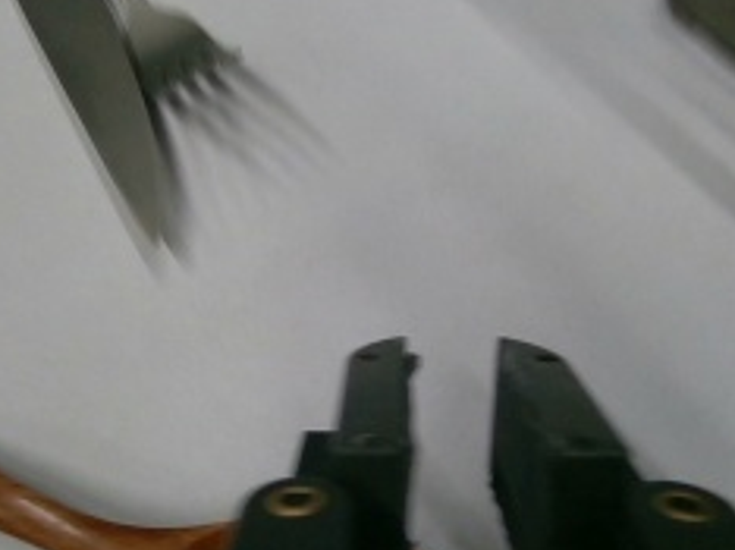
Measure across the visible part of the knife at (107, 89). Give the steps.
Real span ≈ 1.7 cm
Edge pixels: (73, 107), (135, 76)
Apparent span = √((135 - 73)² + (107 - 76)²) = 69 px
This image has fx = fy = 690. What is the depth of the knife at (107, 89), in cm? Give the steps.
Distance from the camera = focal length · real span / apparent span = 690 · 1.7 / 69 = 17.0 cm
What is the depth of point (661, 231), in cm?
15.1
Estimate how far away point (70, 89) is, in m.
0.17
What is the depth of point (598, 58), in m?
0.17
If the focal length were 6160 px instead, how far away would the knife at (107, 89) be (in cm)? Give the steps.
Distance from the camera = focal length · real span / apparent span = 6160 · 1.7 / 69 = 151.8 cm
